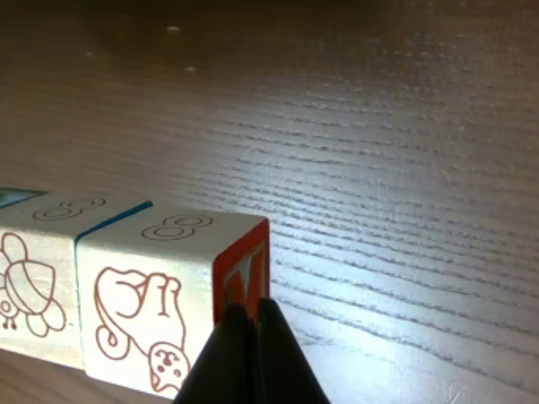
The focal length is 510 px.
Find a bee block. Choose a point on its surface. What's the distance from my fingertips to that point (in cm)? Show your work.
Where the fingertips would meet: at (237, 343), depth ≈ 9.5 cm
Bee block: at (24, 237), depth ≈ 10.6 cm
Ahead = object depth - fingertip depth = 10.6 - 9.5 = 1.1 cm
Right of the fingertips ≈ -4.4 cm
Down from the fingertips ≈ -1.8 cm
Distance = √(ahead² + right² + down²) = √(1.1² + (-4.4)² + (-1.8)²) = 4.9 cm
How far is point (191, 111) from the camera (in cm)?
21.3
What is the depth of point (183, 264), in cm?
9.5
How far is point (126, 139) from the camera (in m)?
0.228
